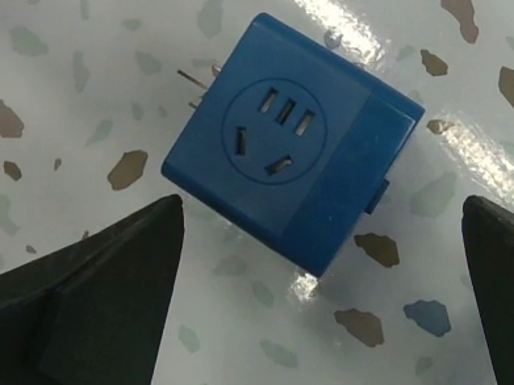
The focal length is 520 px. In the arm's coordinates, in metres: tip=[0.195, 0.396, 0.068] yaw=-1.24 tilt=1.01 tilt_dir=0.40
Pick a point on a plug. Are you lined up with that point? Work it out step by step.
Plug: pixel (291, 142)
Going straight down, the gripper lands at: (321, 209)
Offset right in the picture ~ -0.007 m
Offset up in the picture ~ 0.019 m
Picture right, in the arm's axes = (cos(yaw), sin(yaw)) = (cos(-1.24), sin(-1.24)) = (0.325, -0.946)
Picture up, in the arm's axes = (-sin(yaw), cos(yaw)) = (0.946, 0.325)
Move = offset right * picture right + offset up * picture up = -0.007 * (0.325, -0.946) + 0.019 * (0.946, 0.325) = (0.016, 0.013) m
New position = tip + move = (0.195, 0.396) + (0.016, 0.013) = (0.211, 0.409) m
Distance to move = sqrt(0.016**2 + 0.013**2) = 0.021 m
Lined up (within 0.02 m)? 0.021 >= 0.02, so no
